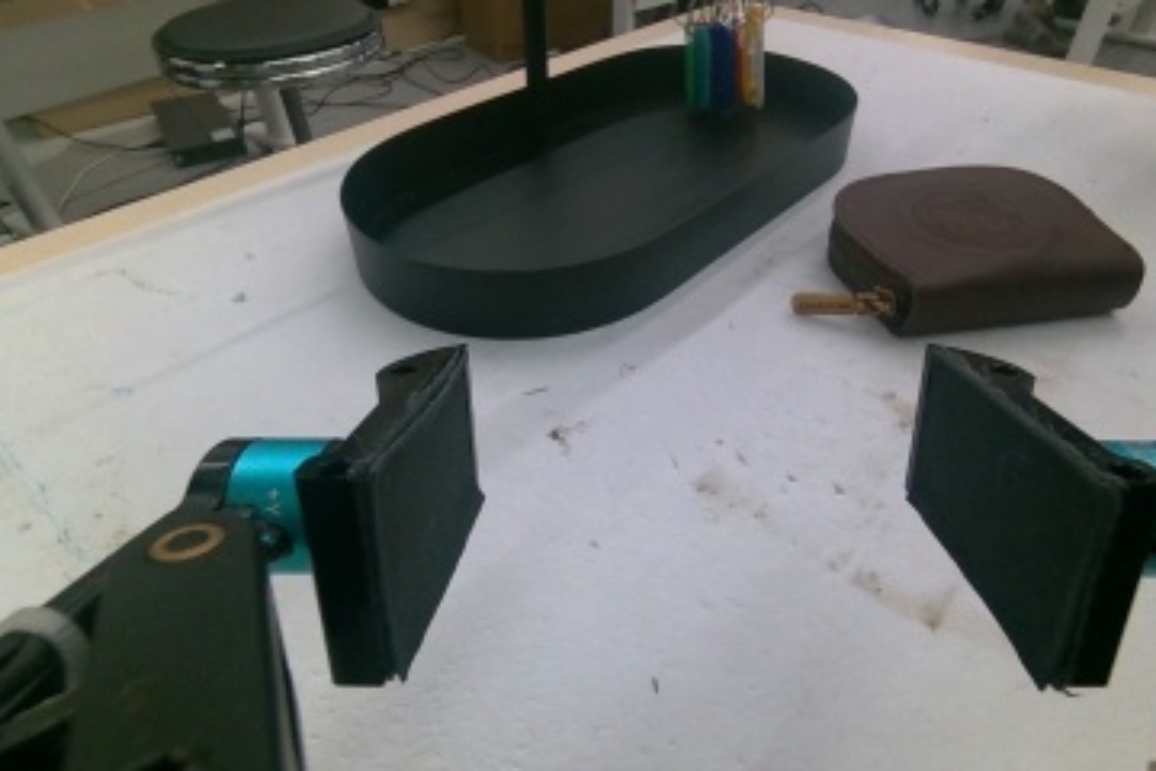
- How far is it from the brown pouch at pixel (980, 248) over to the black tray at pixel (544, 207)? (Unit: cm)
= 19
- How wide is the brown pouch at pixel (980, 248) where the fingers would close on it? (Unit: cm)
= 11
- Which of the two, the black tray at pixel (544, 207) or the brown pouch at pixel (980, 248), is further from the camera?
= black tray
